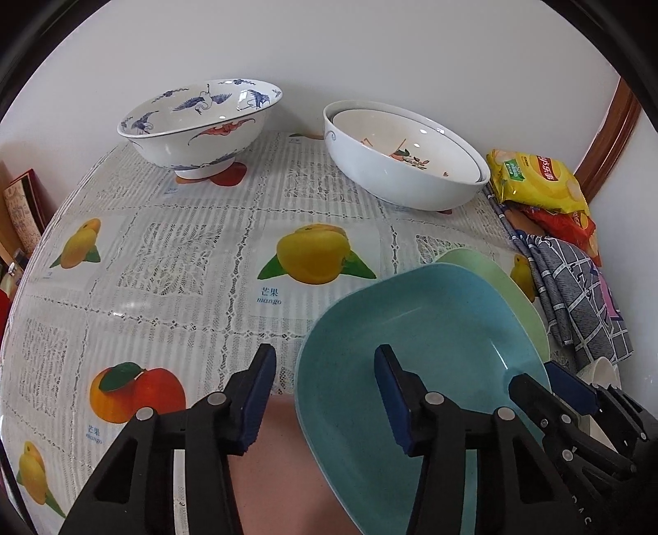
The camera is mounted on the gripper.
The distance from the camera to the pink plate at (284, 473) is 0.11 m.
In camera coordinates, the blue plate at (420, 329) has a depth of 0.13 m.
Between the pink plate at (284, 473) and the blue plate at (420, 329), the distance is 0.11 m.
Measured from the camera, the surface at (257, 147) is 0.28 m away.
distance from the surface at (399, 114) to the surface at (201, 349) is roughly 0.36 m
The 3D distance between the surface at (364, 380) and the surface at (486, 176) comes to 0.24 m.
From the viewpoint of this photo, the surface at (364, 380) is 0.12 m away.
